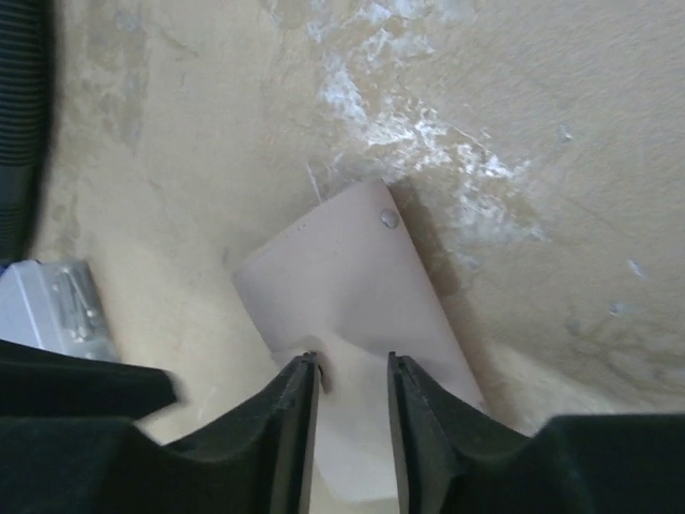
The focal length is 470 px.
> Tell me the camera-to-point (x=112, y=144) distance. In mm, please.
301
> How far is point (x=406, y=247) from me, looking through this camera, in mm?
160
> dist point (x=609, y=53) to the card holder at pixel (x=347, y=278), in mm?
105
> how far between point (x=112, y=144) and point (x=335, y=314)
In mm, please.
216
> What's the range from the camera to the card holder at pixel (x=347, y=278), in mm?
165
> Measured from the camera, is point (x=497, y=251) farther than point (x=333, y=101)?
no
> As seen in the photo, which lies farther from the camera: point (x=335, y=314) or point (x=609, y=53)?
point (x=335, y=314)
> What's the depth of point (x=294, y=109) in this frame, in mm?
201
